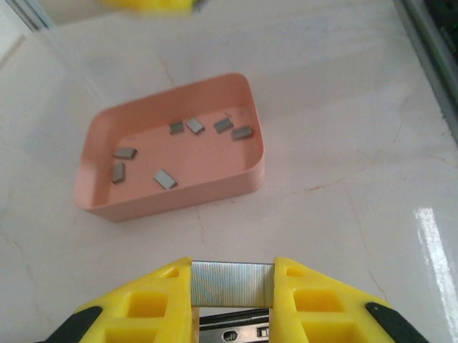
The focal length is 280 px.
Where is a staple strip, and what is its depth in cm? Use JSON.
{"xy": [232, 284], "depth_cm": 8.1}
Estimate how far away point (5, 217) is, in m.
0.323
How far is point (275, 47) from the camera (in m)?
0.374
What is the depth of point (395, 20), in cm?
34.5
